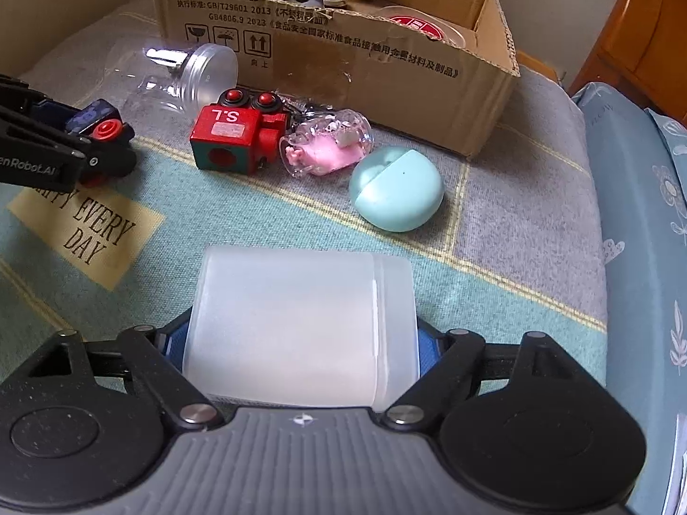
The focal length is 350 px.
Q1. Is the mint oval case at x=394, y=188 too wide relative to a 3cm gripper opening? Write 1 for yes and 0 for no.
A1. 1

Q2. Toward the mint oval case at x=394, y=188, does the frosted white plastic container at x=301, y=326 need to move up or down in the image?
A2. Up

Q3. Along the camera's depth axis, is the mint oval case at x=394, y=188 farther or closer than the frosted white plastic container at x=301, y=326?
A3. Farther

